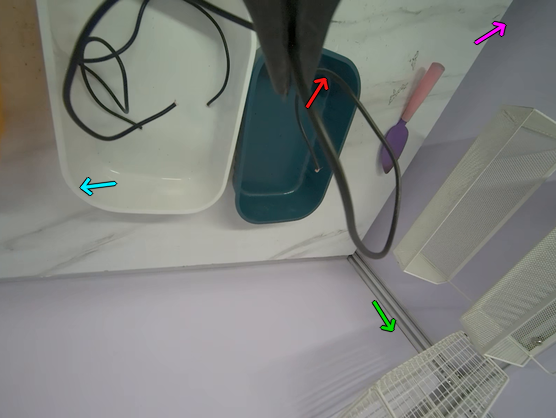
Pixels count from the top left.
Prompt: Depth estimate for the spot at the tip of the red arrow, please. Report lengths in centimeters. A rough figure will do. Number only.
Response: 36

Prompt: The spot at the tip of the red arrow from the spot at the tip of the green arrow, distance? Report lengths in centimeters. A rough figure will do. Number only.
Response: 57

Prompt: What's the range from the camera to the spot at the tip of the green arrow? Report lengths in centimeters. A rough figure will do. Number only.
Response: 58

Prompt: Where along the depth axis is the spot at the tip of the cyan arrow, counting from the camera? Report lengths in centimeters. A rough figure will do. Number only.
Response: 27

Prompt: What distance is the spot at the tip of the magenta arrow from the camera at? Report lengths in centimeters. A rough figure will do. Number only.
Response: 48

